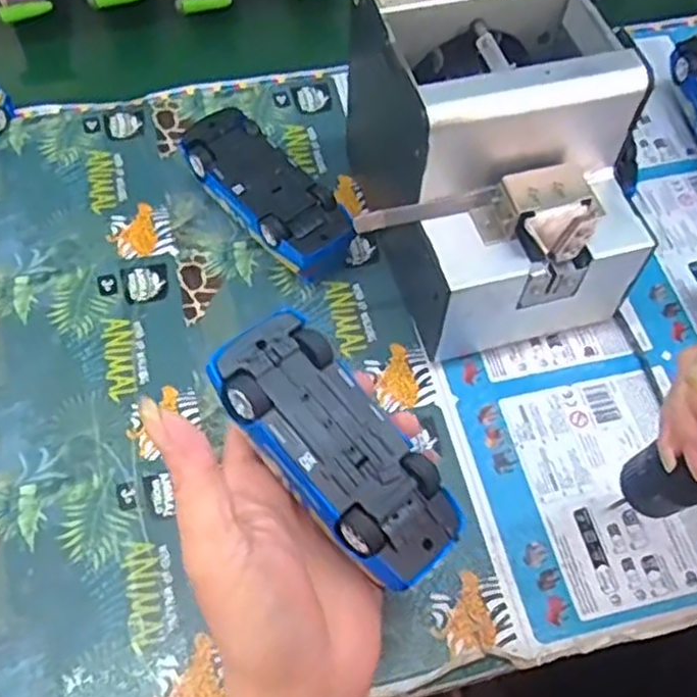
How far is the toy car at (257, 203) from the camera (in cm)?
48.2
